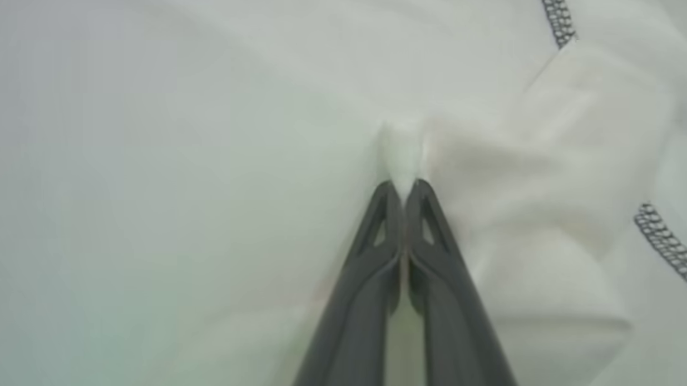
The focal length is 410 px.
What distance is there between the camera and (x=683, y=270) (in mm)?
105

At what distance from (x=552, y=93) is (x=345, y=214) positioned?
0.245ft

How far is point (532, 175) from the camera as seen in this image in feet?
0.352

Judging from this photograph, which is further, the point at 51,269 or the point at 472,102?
the point at 472,102

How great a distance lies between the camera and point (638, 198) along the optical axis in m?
0.110

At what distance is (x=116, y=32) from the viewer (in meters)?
0.112

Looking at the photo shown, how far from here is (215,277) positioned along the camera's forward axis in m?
0.098

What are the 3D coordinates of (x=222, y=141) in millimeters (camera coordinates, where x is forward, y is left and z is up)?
(107, 30, 13)

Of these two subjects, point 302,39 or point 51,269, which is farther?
point 302,39

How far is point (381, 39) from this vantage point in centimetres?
12.1

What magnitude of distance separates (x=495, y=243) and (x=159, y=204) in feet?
0.277

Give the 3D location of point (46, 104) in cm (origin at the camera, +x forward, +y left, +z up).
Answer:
(10.5, 7.3, 2.2)

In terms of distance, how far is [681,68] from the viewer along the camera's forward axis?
0.121 metres

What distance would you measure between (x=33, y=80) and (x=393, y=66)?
94 mm

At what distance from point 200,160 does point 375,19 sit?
0.220 ft

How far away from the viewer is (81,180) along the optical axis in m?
0.101

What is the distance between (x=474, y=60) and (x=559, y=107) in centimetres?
3.0

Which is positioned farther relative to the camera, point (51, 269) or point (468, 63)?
point (468, 63)

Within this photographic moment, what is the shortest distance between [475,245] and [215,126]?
2.94 inches

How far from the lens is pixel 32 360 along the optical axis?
0.090m

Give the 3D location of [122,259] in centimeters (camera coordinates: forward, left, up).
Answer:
(9.7, 4.9, -1.5)
